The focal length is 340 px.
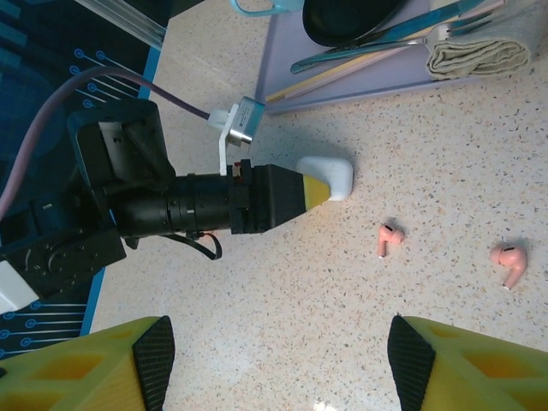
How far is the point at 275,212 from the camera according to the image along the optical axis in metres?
0.29

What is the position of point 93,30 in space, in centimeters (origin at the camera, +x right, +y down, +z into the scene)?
(-38.5, -37.9, 70.3)

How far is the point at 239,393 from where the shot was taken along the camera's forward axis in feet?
1.29

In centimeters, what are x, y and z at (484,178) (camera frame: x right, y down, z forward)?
(17.3, -2.5, 27.4)

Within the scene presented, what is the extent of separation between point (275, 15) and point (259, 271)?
0.36 metres

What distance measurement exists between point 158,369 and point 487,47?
0.30m

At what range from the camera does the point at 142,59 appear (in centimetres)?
78.6

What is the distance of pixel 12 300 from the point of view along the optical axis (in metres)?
0.26

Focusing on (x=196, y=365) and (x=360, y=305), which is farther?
(x=196, y=365)

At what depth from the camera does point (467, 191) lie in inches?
11.07

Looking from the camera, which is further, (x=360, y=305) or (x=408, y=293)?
(x=360, y=305)

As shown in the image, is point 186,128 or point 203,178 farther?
point 186,128

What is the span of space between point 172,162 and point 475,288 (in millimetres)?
503

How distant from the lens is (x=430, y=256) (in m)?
0.29

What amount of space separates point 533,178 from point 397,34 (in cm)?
18.9

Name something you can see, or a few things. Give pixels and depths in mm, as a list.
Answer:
- speckled table (282, 290): 384 mm
- black bowl (351, 20): 381 mm
- folded cloth (479, 55): 257 mm
- lavender tray (287, 43): 458 mm

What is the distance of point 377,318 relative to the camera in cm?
30.7

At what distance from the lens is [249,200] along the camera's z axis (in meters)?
0.29
